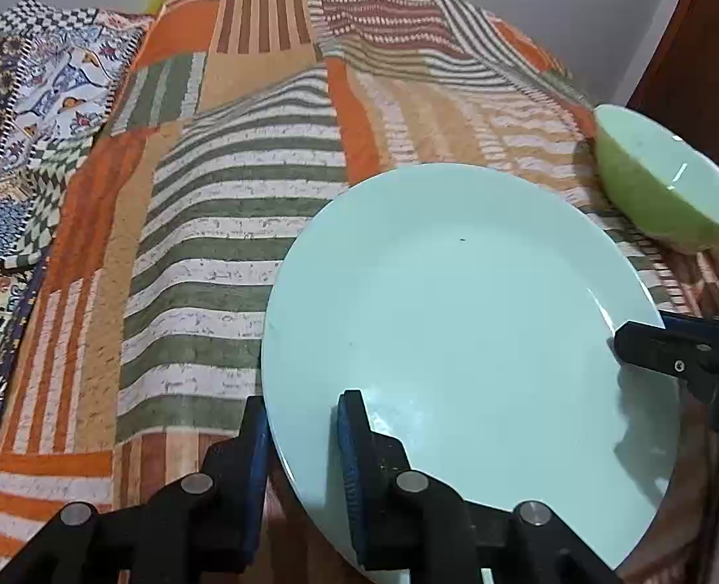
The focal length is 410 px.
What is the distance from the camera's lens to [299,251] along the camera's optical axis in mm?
141

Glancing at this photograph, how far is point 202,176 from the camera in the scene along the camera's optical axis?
200 millimetres

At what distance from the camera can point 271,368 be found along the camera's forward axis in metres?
0.119

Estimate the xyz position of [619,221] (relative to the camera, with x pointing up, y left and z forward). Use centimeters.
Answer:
(5.0, -18.5, 24.0)

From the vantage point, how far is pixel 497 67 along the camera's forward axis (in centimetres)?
40.5

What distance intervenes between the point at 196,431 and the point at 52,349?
13.5cm

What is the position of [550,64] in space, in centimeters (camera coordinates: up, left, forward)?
(39.2, -34.6, 57.2)

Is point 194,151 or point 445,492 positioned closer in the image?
point 445,492

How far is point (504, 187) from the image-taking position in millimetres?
186

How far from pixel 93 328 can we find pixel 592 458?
248 millimetres

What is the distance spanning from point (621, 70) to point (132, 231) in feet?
8.258

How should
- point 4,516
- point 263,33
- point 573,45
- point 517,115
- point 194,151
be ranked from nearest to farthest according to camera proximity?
point 4,516 → point 194,151 → point 517,115 → point 263,33 → point 573,45

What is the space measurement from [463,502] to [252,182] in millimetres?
176

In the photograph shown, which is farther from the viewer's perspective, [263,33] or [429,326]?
[263,33]

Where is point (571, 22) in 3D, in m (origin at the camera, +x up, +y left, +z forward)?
(1.233, -1.029, 1.381)

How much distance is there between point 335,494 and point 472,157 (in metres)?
0.217

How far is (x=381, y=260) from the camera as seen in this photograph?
0.159 meters

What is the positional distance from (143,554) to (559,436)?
5.94 inches

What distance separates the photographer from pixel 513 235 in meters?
0.184

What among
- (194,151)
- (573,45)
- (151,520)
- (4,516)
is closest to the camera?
(151,520)

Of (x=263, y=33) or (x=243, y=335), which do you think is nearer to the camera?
(x=243, y=335)

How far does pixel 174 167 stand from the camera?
22.5 centimetres

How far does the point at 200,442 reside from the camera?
0.417 feet
